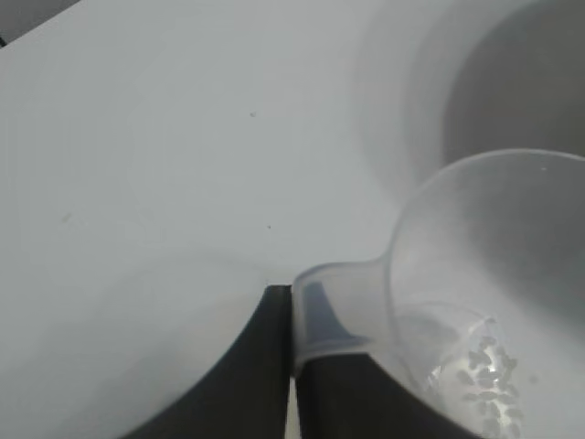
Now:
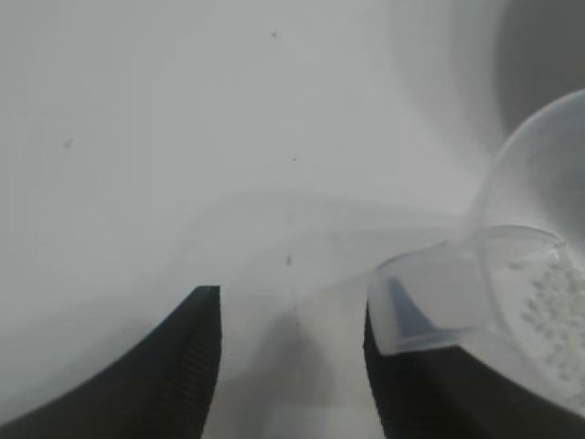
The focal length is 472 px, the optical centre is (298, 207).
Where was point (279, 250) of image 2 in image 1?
hidden
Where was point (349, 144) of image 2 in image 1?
[324, 217]
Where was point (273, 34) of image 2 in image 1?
[256, 118]
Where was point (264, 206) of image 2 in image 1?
[249, 274]
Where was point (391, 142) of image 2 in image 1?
[361, 214]
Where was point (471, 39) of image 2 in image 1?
[428, 122]
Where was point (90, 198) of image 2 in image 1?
[91, 271]
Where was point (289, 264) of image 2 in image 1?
hidden
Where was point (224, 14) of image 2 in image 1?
[212, 100]
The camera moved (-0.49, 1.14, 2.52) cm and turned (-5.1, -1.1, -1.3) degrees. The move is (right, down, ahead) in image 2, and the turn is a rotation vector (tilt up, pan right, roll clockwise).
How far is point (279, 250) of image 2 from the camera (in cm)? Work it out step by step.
Same point in image 1: hidden, so can't triangulate
Estimated depth: about 18.4 cm
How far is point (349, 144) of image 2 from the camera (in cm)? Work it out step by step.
Same point in image 1: (324, 217)
Lens distortion: small
With the camera's turn undone = (324, 217) rotated by (5.1, 1.1, 1.3) degrees = (333, 176)
Disparity in y = 176 - 144 = 32 px
Pixels from centre = 176 - 207 = -31 px
Depth = (focal length * move down - pixels from centre * move ahead) / disparity = (472 * 1.14 - (-31) * 2.52) / 32 = (538.08 - (-78.12)) / 32 = 616.2 / 32 = 19.3 cm
